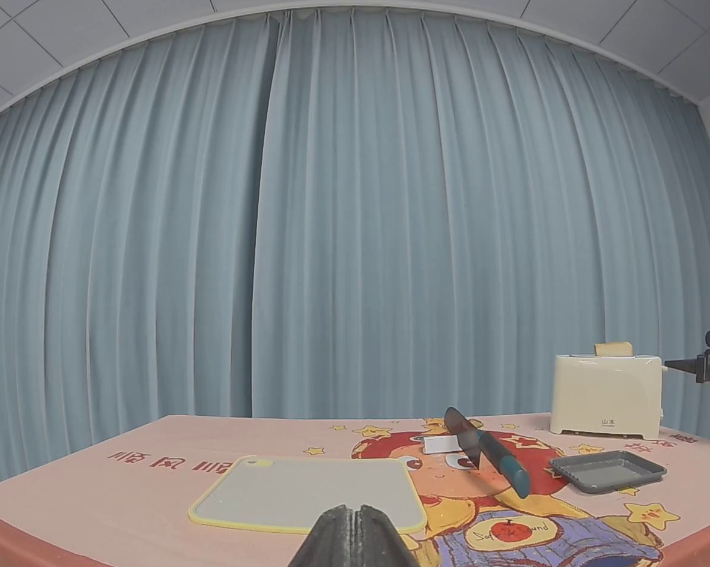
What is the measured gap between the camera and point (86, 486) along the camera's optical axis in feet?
0.849

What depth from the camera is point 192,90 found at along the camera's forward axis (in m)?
1.474

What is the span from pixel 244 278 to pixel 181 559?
45.28 inches

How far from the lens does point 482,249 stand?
132.7 cm

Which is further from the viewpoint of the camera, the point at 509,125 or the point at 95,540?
the point at 509,125

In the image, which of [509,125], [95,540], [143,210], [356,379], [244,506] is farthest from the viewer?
[509,125]

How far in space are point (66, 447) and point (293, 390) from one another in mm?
1305

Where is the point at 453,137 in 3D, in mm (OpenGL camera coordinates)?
(458, 705, -1429)

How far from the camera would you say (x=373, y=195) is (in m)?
1.348

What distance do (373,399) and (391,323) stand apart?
1.028 ft

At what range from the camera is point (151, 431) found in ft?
1.739

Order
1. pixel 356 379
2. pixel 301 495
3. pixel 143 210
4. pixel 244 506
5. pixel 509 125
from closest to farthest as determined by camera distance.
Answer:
pixel 244 506 < pixel 301 495 < pixel 356 379 < pixel 143 210 < pixel 509 125

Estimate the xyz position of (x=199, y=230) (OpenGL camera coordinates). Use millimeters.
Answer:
(-665, 250, -1283)

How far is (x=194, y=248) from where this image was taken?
4.136ft

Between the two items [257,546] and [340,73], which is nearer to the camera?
[257,546]

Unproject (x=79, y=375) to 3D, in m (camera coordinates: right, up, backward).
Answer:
(-1.342, -0.379, -1.158)

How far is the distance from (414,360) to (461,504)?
0.935 metres

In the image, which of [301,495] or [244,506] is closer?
[244,506]

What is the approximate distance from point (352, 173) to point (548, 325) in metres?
1.088

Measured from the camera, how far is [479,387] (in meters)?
1.210

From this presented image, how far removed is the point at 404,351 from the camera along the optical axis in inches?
47.69

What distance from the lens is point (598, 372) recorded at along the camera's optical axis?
0.495 meters

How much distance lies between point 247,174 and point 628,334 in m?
1.972
